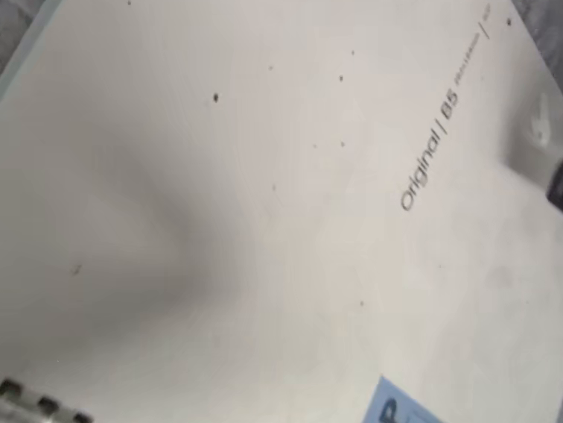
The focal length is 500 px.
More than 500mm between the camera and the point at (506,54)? No
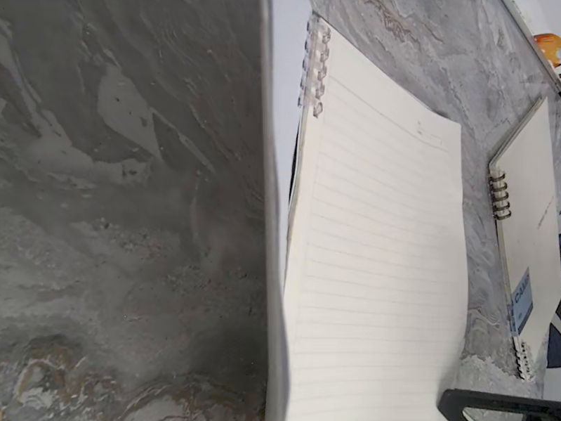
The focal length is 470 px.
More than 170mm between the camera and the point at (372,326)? Yes
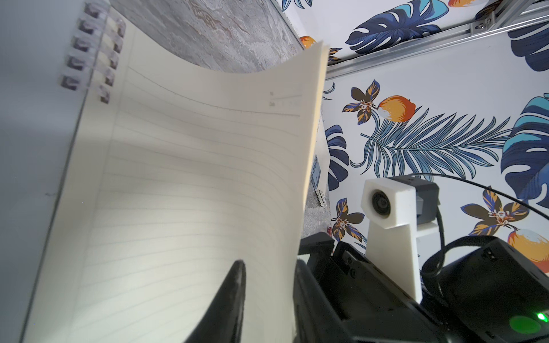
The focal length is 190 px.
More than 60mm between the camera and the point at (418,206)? Yes
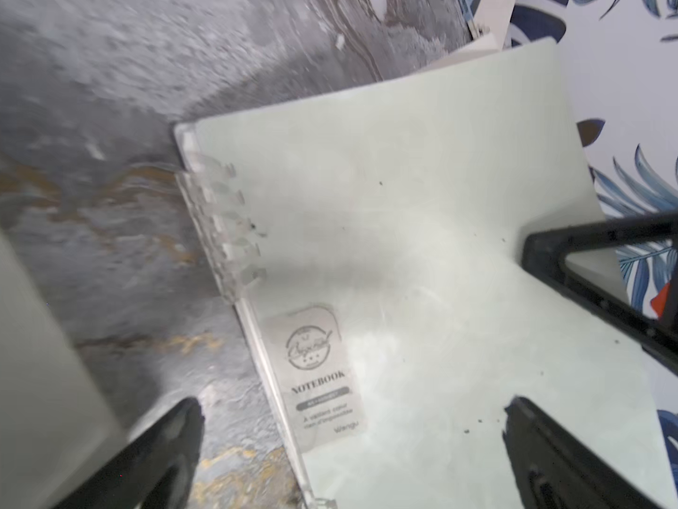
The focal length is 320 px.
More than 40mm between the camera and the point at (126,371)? Yes
